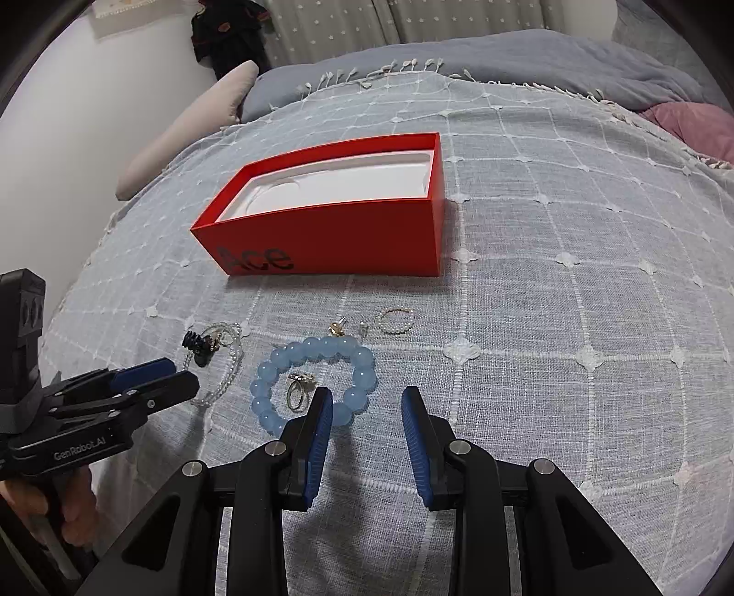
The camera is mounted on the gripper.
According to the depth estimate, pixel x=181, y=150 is 60.8 cm from the camera.
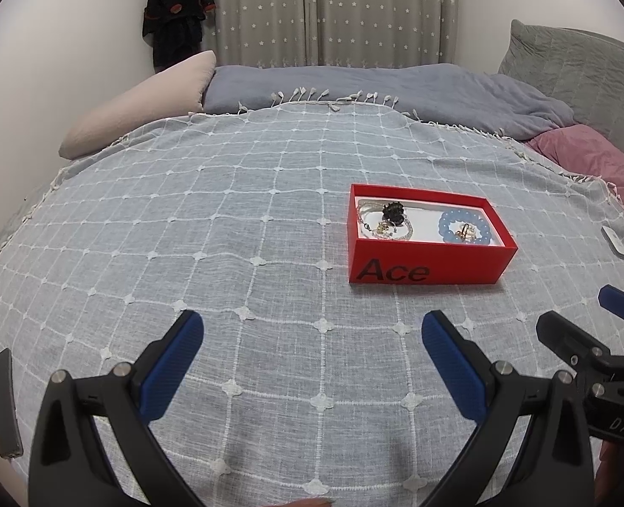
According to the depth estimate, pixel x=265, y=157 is 45.5 cm from the camera.
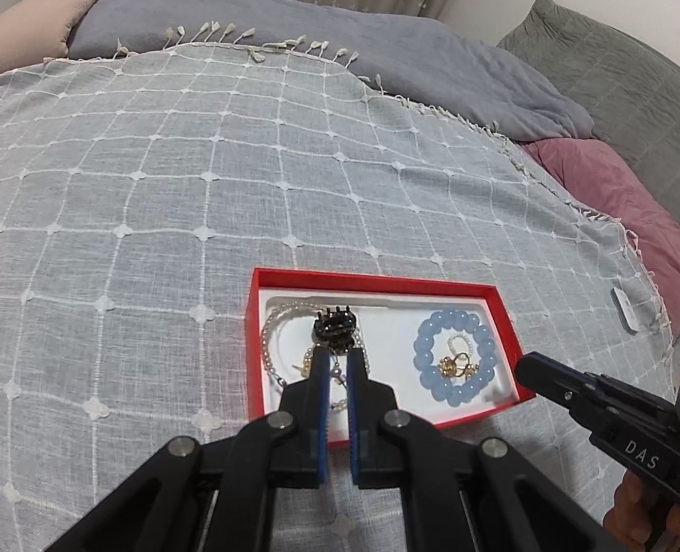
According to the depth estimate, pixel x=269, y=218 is 25.7 cm from the camera.
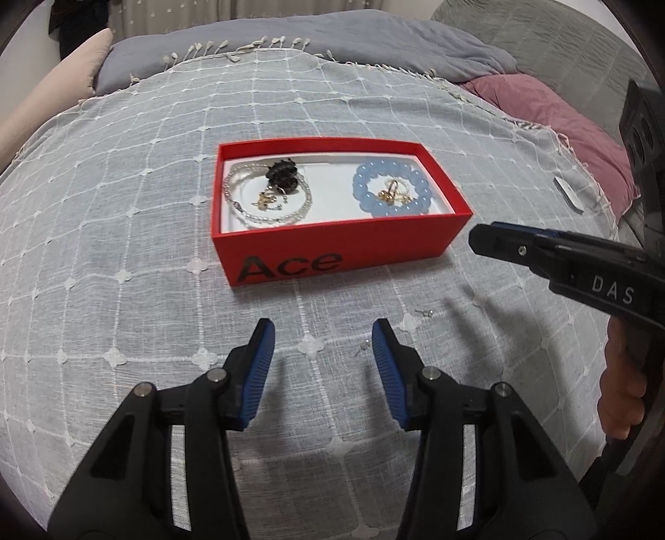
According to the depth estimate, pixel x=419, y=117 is 35.9 cm from the camera.
